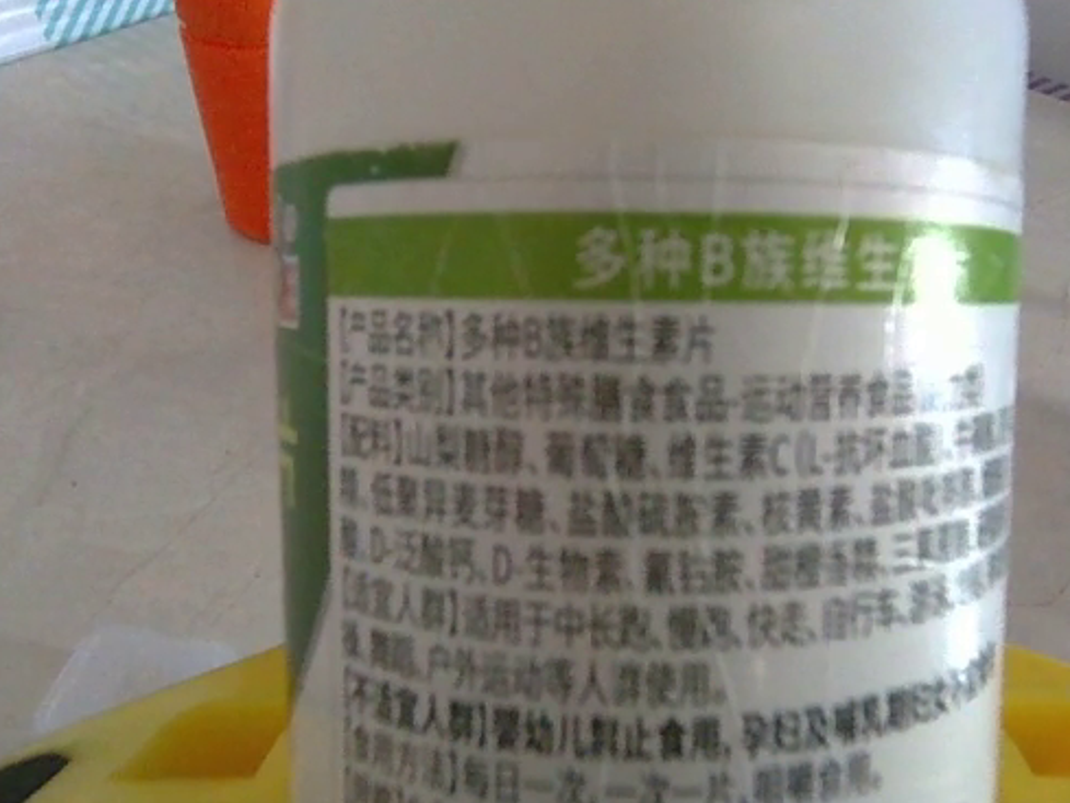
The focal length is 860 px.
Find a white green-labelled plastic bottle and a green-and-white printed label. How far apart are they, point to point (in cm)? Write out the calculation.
White green-labelled plastic bottle: pixel (653, 88), depth: about 4.5 cm
Green-and-white printed label: pixel (668, 434), depth: about 4.4 cm
Difference across the image: about 1.8 cm
Depth difference = 4.5 - 4.4 = 0.1 cm
Distance = sqrt(difference across the image^2 + depth difference^2) = sqrt(1.8^2 + 0.1^2) = 1.8 cm
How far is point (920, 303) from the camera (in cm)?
4.8
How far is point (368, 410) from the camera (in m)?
0.049
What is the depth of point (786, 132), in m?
0.046
